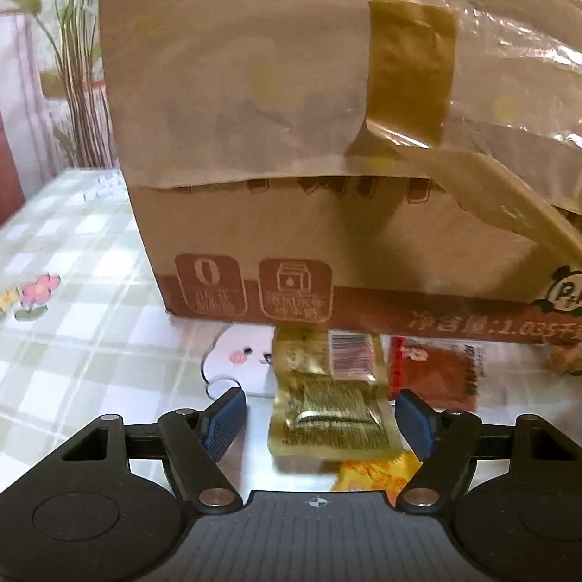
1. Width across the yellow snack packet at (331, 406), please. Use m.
0.051 m
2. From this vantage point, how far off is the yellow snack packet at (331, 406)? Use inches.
5.9 in
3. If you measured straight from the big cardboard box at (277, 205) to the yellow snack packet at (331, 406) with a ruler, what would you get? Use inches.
3.5 in
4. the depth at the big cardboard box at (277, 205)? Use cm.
13.7 cm
